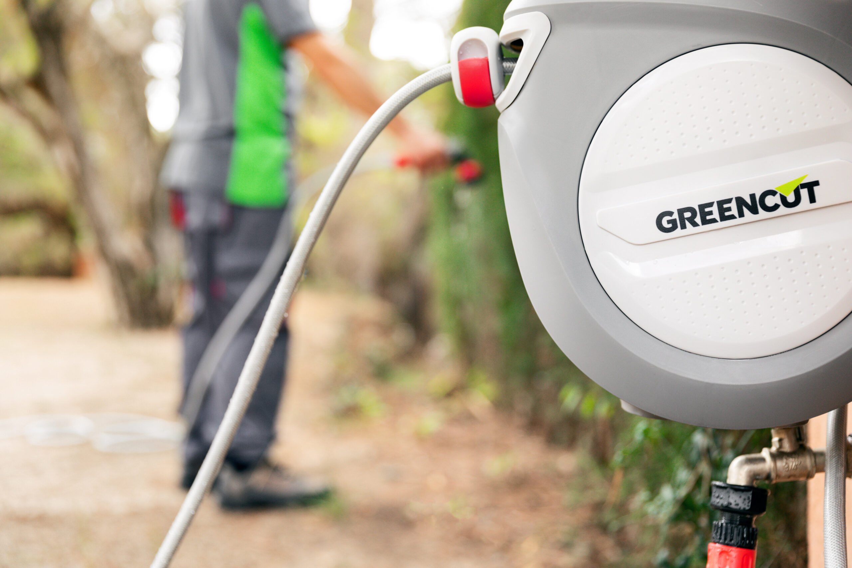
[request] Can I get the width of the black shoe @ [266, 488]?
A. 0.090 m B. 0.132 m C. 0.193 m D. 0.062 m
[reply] B
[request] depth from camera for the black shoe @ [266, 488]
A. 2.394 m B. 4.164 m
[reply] A
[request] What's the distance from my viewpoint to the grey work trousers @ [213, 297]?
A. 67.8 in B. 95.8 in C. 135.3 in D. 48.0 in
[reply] B
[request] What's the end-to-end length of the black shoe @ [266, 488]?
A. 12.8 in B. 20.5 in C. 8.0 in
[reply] A
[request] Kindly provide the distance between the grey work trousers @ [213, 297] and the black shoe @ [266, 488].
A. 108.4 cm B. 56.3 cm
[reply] B
